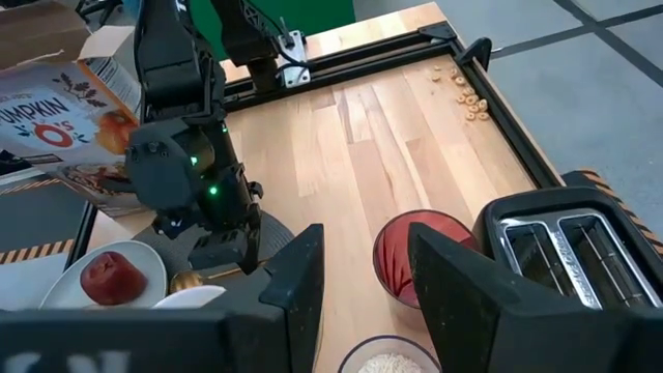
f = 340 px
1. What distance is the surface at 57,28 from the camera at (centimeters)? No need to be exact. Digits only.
36
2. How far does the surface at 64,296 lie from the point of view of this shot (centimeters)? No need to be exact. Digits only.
49
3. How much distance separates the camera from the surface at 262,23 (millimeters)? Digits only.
569
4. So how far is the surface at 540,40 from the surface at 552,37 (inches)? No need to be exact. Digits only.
3
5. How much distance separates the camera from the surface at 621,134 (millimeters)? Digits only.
1423
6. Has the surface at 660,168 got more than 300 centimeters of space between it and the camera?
No
